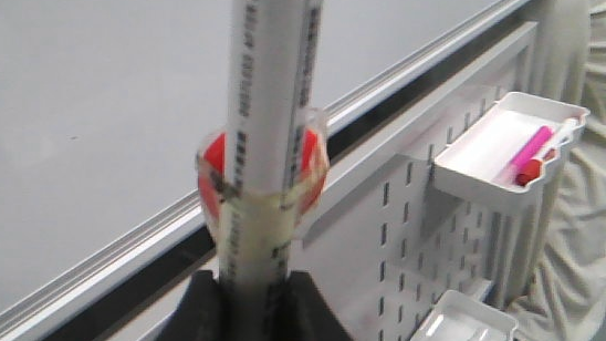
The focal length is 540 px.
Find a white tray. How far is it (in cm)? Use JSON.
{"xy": [467, 167], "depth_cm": 52.2}
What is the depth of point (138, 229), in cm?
25.6
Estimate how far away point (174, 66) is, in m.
0.246
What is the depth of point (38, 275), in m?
0.223
